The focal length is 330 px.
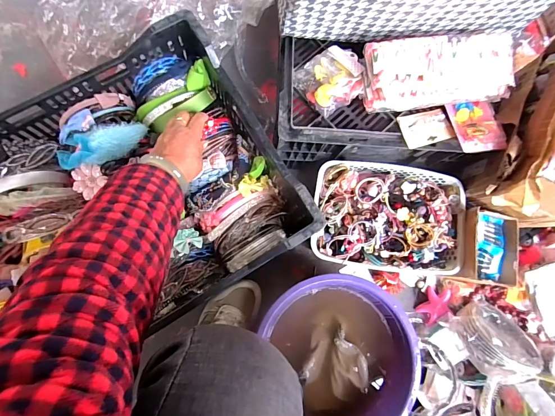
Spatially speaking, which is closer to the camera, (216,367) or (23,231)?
(216,367)

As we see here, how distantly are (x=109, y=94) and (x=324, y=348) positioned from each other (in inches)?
23.48

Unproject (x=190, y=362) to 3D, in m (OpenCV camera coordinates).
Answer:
(-0.065, 0.115, 0.245)

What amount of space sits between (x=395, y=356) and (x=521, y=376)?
20.8 centimetres

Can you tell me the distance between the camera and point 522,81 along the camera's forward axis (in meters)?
0.62

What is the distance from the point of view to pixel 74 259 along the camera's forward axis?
0.27 meters

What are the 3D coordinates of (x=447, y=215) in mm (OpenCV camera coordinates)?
(337, 14, 653)

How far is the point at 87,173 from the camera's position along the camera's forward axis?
52.0 cm

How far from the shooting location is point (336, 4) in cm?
46.7

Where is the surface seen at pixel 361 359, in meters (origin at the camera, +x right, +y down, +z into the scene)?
(0.159, 0.287, 0.625)

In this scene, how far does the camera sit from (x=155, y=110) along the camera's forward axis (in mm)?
549

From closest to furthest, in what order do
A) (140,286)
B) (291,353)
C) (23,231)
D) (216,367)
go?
(216,367) → (140,286) → (23,231) → (291,353)

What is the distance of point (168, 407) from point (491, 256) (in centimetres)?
61.8

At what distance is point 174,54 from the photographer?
562 mm

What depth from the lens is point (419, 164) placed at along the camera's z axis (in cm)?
69.6

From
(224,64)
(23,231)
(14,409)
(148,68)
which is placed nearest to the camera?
(14,409)

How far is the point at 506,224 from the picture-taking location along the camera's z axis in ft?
2.14

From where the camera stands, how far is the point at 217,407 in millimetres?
220

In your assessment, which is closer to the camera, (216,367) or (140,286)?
(216,367)

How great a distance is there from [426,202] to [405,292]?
0.667 ft

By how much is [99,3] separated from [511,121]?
0.78 metres

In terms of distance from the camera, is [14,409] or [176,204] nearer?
[14,409]

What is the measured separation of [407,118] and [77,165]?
545 mm
